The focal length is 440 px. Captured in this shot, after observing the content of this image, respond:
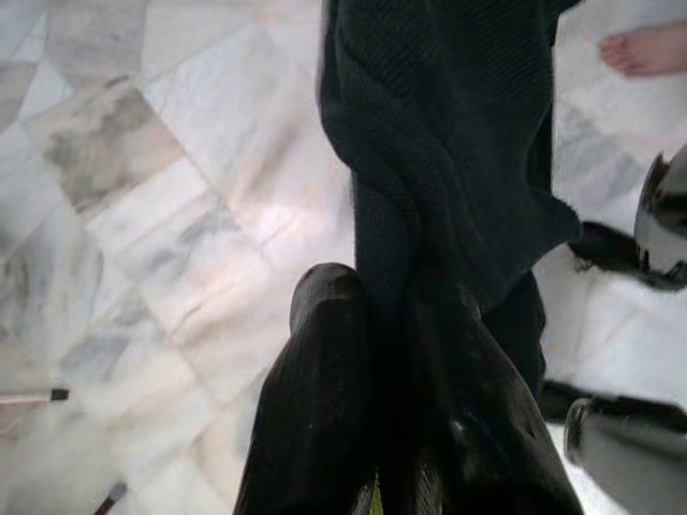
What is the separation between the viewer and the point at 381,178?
82 millimetres

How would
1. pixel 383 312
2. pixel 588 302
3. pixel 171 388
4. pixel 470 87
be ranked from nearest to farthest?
1. pixel 383 312
2. pixel 470 87
3. pixel 588 302
4. pixel 171 388

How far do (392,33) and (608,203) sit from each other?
764 millimetres

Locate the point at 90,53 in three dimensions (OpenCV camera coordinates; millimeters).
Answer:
(-631, -496, 1063)

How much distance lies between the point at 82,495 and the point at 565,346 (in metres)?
0.98

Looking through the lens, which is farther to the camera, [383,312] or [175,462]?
[175,462]

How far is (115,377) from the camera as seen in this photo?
0.92 m

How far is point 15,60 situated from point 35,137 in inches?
9.43

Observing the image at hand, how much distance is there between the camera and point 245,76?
94.0 centimetres

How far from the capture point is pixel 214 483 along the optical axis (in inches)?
32.38

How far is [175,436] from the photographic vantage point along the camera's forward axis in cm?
85.8

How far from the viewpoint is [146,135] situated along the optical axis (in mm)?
984

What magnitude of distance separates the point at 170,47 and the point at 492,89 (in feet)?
3.58

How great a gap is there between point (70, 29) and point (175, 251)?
2.215ft

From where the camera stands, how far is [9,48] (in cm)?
114.1

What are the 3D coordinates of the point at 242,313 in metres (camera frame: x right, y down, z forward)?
(-0.208, 0.115, 0.858)

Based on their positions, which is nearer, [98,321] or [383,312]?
[383,312]

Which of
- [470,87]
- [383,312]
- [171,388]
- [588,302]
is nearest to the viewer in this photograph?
[383,312]

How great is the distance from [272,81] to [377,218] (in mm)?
930

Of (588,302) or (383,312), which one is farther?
(588,302)

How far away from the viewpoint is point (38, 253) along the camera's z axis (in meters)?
1.02

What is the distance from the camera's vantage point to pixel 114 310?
942 mm

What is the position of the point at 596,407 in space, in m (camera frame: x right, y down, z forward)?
(0.245, 0.150, 0.429)
